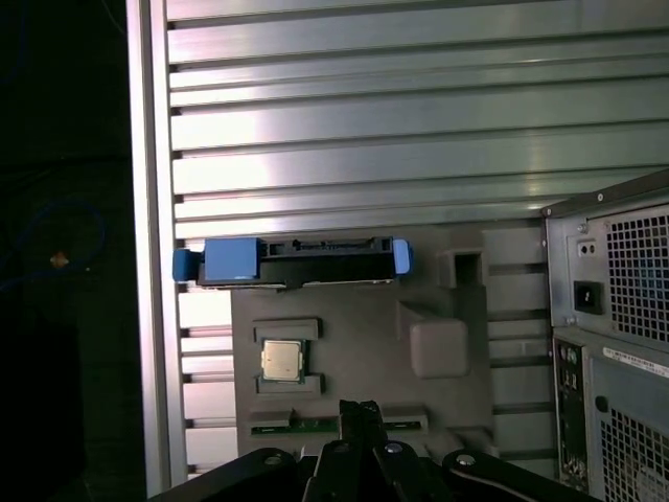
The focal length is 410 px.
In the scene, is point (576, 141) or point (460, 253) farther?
point (576, 141)

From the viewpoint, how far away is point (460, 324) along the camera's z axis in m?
0.213

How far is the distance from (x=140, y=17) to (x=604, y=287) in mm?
448

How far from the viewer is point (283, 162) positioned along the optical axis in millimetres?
365

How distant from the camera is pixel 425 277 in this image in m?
0.351

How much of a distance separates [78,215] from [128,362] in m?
0.457

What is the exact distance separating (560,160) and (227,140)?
0.960 ft

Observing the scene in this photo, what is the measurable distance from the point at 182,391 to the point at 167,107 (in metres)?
0.254

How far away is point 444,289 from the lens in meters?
0.350

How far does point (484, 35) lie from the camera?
360 millimetres

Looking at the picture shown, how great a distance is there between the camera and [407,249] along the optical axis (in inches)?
7.67

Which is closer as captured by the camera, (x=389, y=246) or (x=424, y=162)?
(x=389, y=246)

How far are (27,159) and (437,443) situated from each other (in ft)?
4.620

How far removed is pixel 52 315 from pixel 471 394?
1.289 m

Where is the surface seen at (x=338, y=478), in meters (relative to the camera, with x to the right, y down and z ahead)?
(0.001, 0.050, 0.093)

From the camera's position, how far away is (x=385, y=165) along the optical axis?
362 millimetres

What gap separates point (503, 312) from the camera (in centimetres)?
35.5

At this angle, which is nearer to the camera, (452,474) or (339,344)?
(452,474)

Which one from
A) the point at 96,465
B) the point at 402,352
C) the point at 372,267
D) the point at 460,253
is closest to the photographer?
the point at 372,267

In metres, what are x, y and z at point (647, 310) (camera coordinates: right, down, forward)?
(0.194, 0.034, 0.253)

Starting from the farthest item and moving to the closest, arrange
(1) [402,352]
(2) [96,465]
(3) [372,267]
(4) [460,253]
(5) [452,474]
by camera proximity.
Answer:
(2) [96,465] > (1) [402,352] > (4) [460,253] > (3) [372,267] > (5) [452,474]

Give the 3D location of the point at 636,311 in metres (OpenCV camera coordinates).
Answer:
(0.191, 0.035, 0.260)

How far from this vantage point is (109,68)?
122.9 cm
